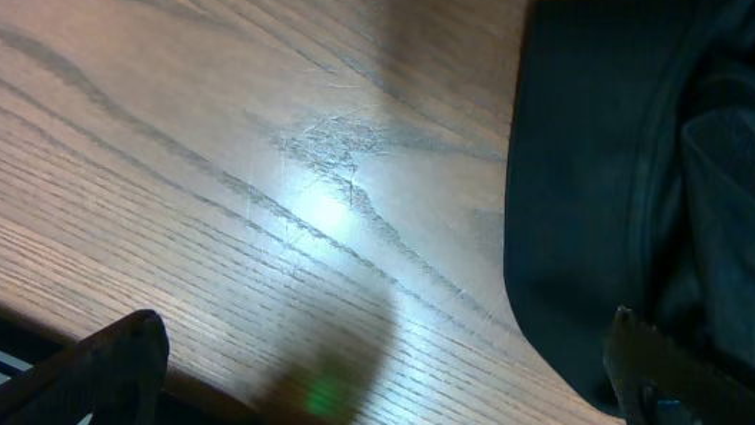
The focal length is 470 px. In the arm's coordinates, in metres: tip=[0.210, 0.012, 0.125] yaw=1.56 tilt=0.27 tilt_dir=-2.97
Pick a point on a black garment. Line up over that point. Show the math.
Black garment: at (674, 166)
Spot straight below the gripper: (399, 182)
Error right in the image ≈ 0.130 m
Error up in the image ≈ 0.011 m
Image right, in the arm's axes = (cos(yaw), sin(yaw)) = (cos(1.56), sin(1.56)) = (0.011, 1.000)
Image up, in the arm's axes = (-sin(yaw), cos(yaw)) = (-1.000, 0.011)
Move = error right · image right + error up · image up = 0.130 · (0.011, 1.000) + 0.011 · (-1.000, 0.011) = (-0.010, 0.130) m
Target = tip + move = (0.210, 0.012) + (-0.010, 0.130) = (0.200, 0.142) m
Length of the move = √((-0.010)² + 0.130²) = 0.130 m
Lined up before moving (within 0.02 m)? 0.130 ≥ 0.02, so no
